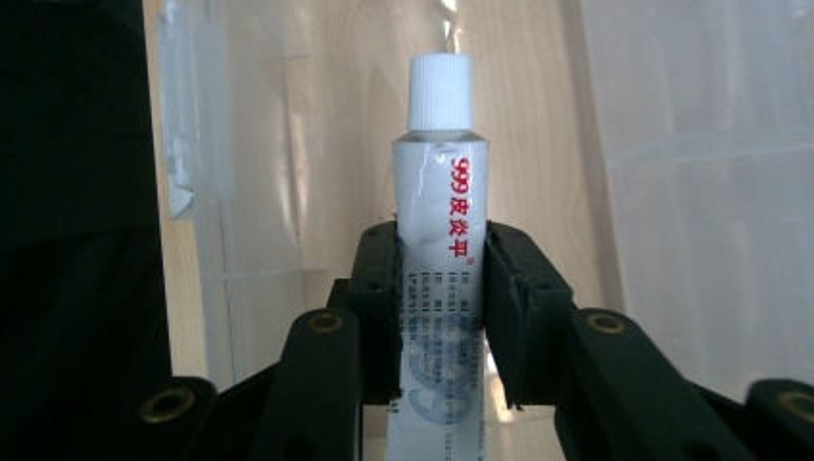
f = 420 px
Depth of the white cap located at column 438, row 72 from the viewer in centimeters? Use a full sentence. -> The white cap located at column 438, row 72 is at a depth of 9.2 cm.
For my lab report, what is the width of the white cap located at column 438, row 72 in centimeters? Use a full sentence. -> The real-world width of the white cap located at column 438, row 72 is close to 1.3 cm.
